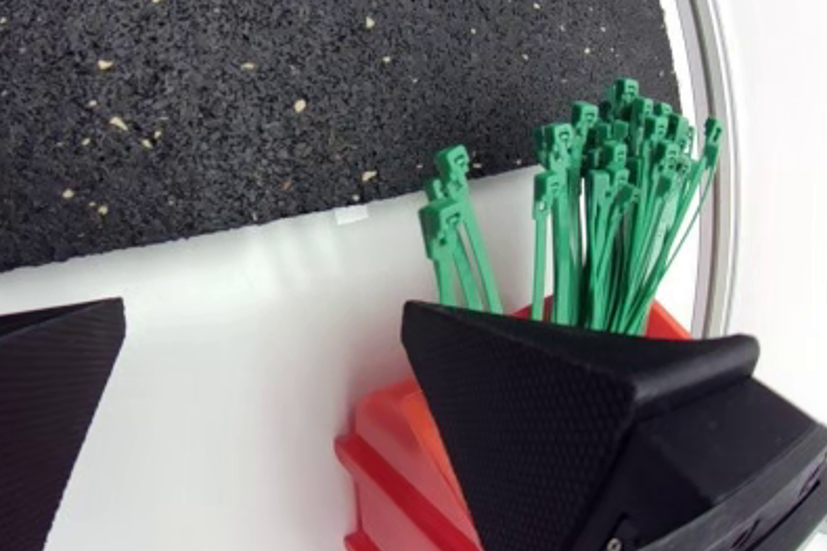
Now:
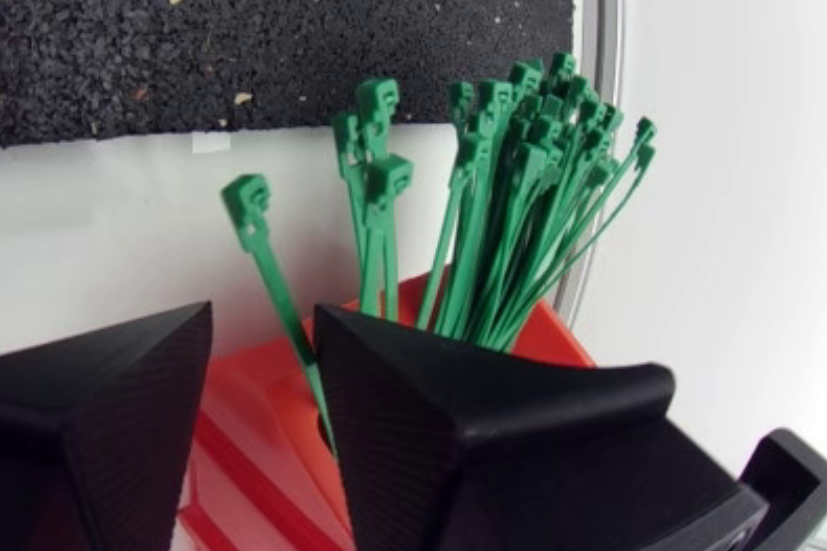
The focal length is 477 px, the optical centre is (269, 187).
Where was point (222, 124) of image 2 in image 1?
[356, 199]
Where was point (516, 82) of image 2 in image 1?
[575, 120]
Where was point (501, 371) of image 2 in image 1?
on the gripper
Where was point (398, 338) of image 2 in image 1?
on the gripper
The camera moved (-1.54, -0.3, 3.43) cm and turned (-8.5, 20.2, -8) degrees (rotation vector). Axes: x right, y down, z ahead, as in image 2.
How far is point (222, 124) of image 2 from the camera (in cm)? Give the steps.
Same point in image 1: (356, 199)
Lens distortion: small
Corrected for the turn = (356, 199) rotated by (8.5, -20.2, 8) degrees = (189, 128)
Shift in x = 189 - 222 = -33 px
Pixels from centre = 189 - 269 = -80 px
Depth = (focal length * move right - pixels from centre * move ahead) / shift = (477 * (-1.54) - (-80) * 3.43) / (-33) = (-734.58 - (-274.4)) / (-33) = -460.18 / (-33) = 13.9 cm
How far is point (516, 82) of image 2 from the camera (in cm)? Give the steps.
Same point in image 1: (575, 120)
Lens distortion: too large to triangulate
Estimated depth: about 11.7 cm
